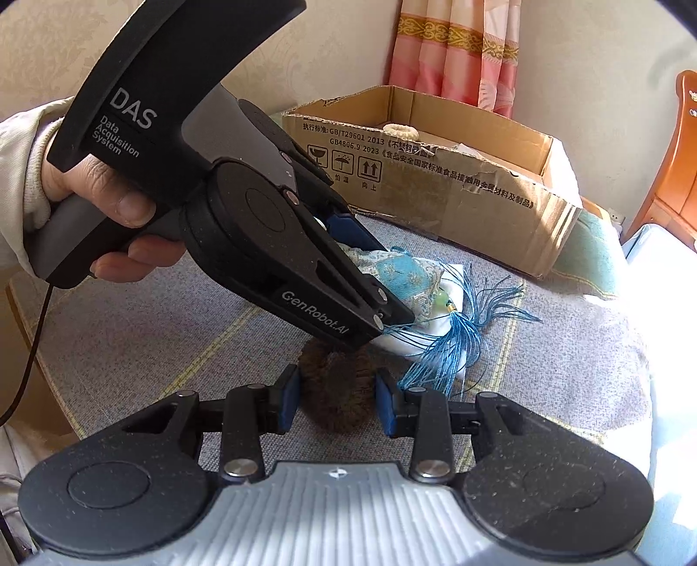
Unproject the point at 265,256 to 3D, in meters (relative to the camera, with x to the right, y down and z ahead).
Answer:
(-0.019, -0.011, 0.083)

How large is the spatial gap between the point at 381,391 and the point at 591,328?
0.194 meters

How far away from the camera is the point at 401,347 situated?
0.172 meters

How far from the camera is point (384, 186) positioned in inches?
9.65

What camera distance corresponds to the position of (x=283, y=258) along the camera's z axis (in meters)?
0.089

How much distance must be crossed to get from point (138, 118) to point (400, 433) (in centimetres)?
12.2

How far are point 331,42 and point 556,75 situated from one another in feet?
2.736

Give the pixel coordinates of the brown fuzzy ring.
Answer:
[336, 392]

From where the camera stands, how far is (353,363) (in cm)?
14.3

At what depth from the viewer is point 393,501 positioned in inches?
2.07

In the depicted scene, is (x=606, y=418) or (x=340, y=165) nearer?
(x=606, y=418)

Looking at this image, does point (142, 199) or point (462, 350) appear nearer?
point (142, 199)

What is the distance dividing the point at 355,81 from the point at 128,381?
29.59 inches

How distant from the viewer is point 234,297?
20.6 centimetres

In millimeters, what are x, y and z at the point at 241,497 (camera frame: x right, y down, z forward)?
(-19, 39, 53)

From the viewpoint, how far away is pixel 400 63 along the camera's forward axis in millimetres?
676

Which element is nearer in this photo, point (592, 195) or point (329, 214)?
point (329, 214)

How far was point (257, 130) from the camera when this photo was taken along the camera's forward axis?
4.76 inches
